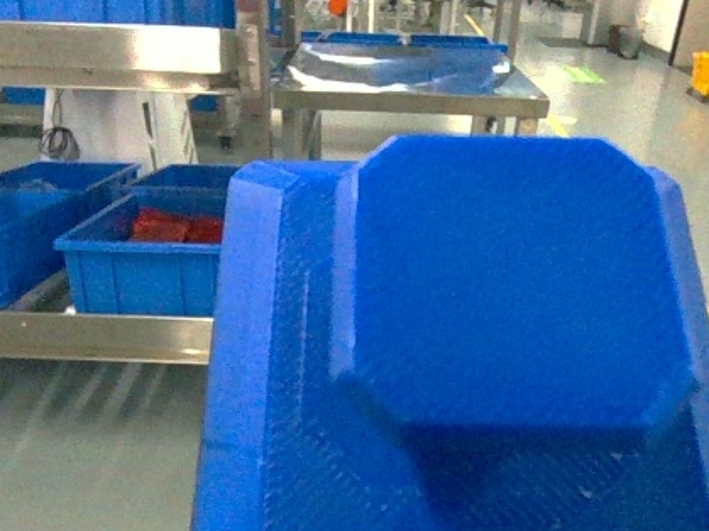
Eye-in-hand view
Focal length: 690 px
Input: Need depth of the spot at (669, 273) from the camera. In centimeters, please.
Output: roughly 5.9 centimeters
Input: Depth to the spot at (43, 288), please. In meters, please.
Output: roughly 1.533 meters
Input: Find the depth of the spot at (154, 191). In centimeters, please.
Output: roughly 180.3 centimeters
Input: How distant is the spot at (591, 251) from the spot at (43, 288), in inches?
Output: roughly 64.4 inches
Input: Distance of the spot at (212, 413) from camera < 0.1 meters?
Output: yes
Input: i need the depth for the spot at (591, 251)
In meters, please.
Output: roughly 0.061 meters
